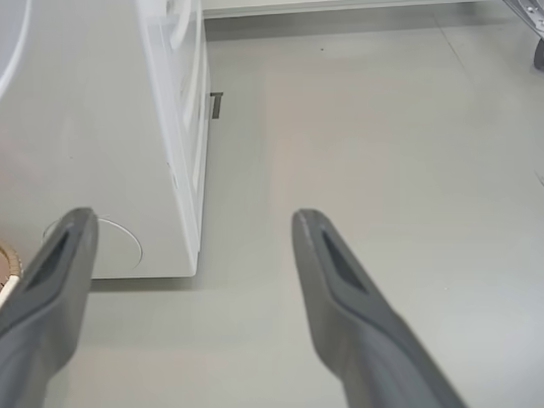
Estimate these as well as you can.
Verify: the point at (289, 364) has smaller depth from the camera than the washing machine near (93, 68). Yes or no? no
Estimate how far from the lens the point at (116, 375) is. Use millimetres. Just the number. 513
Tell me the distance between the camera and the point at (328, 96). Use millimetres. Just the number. 908
